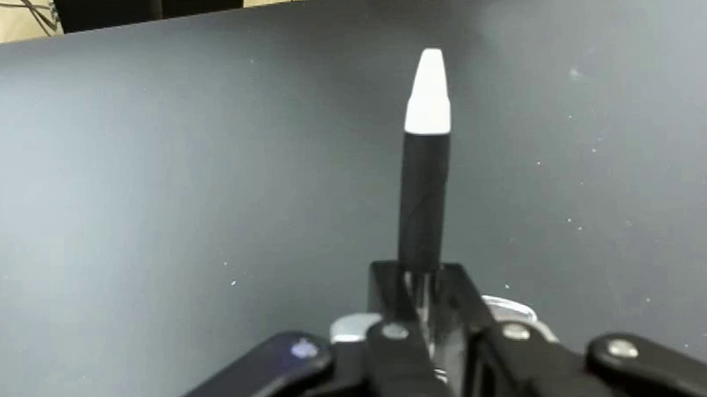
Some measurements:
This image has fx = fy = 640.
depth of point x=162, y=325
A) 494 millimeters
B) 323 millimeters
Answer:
B)
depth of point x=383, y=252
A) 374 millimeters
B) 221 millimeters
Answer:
A)
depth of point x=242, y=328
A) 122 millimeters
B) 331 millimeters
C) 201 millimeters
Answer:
B)
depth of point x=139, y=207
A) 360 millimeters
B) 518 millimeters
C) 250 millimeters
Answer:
A)
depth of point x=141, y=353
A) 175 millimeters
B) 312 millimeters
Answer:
B)
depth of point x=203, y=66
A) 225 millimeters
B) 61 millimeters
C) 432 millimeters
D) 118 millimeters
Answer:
C)
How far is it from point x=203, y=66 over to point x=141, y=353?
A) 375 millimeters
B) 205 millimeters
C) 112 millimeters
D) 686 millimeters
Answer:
B)
